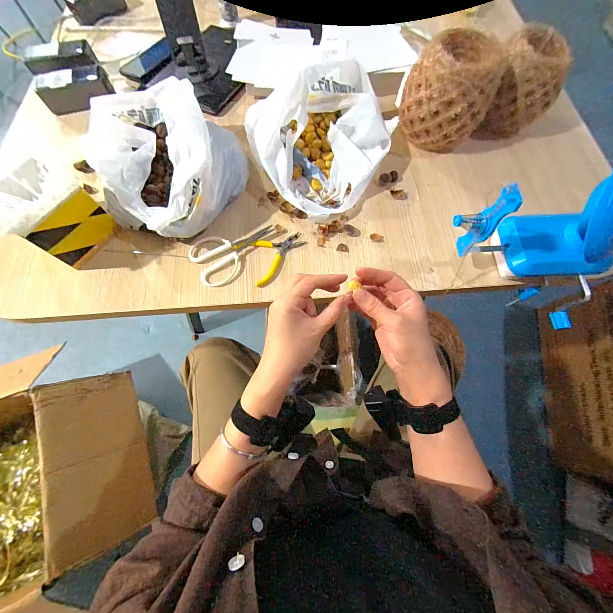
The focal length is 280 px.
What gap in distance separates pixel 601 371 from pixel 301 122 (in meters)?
1.19

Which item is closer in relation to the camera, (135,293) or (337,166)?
(135,293)

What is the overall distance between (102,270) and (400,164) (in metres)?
0.56

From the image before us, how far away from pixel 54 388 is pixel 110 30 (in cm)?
93.6

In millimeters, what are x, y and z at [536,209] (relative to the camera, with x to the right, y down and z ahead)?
(407, -172, 490)

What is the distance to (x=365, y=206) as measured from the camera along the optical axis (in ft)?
1.65

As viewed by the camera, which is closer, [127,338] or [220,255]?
[220,255]

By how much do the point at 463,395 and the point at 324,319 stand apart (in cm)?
49.4

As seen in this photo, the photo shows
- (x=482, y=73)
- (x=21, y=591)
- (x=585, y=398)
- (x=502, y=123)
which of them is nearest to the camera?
(x=482, y=73)

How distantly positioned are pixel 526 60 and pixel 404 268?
40.5 centimetres

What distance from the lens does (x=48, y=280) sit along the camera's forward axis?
45.4 cm

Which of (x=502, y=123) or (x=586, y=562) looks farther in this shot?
(x=586, y=562)

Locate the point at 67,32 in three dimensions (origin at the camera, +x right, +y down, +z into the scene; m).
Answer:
(-0.608, -0.696, 0.702)

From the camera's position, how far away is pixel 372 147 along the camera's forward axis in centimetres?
51.4

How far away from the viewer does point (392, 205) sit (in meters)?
0.50

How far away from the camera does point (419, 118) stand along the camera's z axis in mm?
497

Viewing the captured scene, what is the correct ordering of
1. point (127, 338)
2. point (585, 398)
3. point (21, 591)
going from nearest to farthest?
1. point (21, 591)
2. point (585, 398)
3. point (127, 338)

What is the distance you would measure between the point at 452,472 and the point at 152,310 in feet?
1.53

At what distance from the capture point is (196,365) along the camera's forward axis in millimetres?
638

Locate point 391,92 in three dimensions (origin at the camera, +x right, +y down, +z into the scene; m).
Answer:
(0.174, -0.439, 0.566)

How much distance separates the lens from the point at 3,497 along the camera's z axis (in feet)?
2.58

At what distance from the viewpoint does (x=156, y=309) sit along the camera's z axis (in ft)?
1.44

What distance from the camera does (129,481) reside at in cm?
75.8
